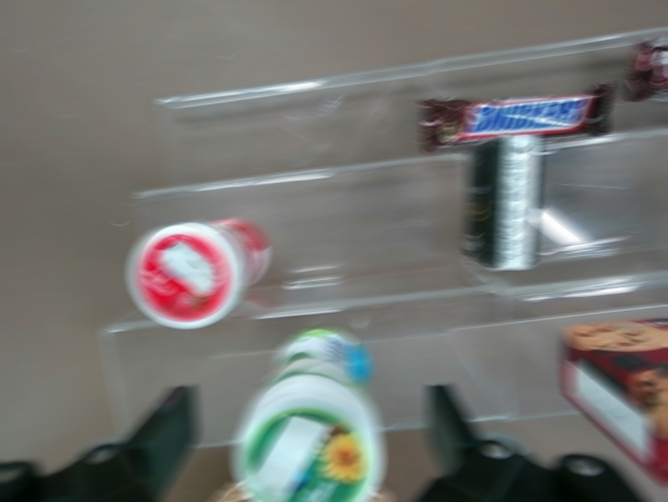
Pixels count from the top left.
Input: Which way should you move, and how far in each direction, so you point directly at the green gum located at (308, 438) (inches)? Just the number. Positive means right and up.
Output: (-0.1, -0.5)
